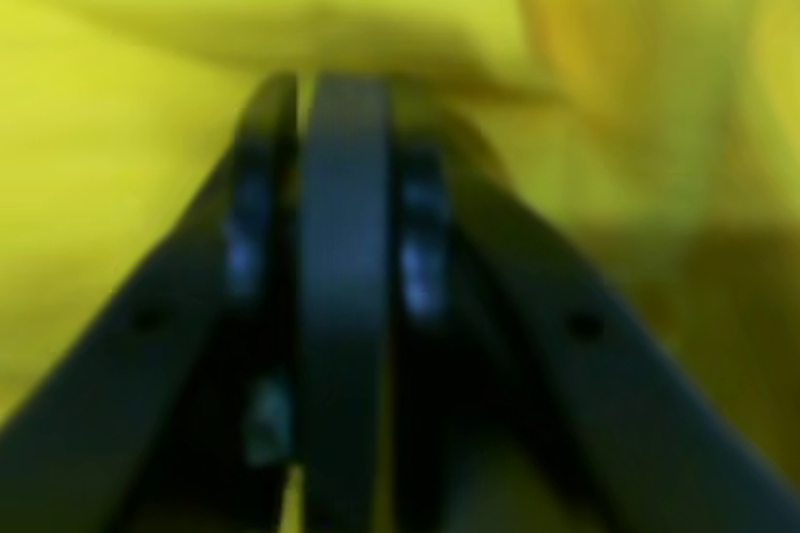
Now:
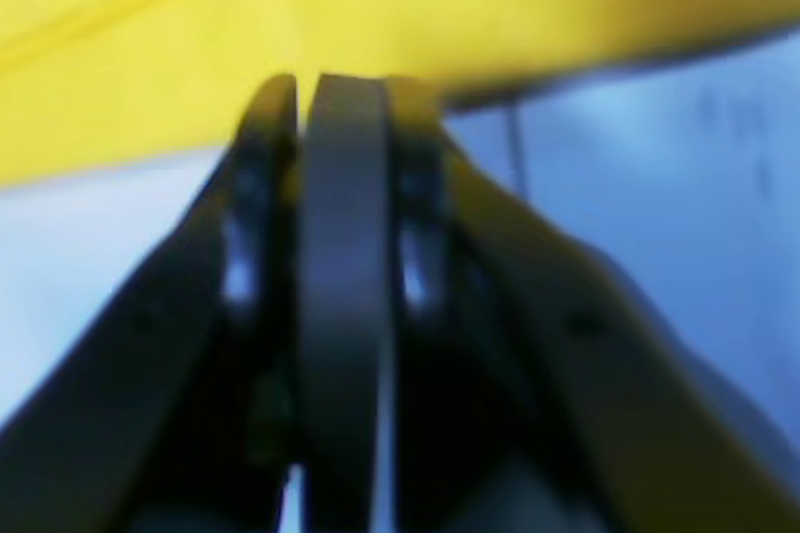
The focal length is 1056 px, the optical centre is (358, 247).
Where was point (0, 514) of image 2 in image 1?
on the gripper
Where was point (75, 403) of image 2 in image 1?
on the gripper
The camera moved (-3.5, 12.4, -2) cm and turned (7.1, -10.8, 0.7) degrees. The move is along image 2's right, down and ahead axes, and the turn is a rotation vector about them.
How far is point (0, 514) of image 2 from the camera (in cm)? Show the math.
Same point in image 1: it moves with the camera, so can't triangulate
Depth ≈ 6.5 cm
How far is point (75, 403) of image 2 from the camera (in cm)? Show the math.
Same point in image 1: it moves with the camera, so can't triangulate
Depth ≈ 7.5 cm
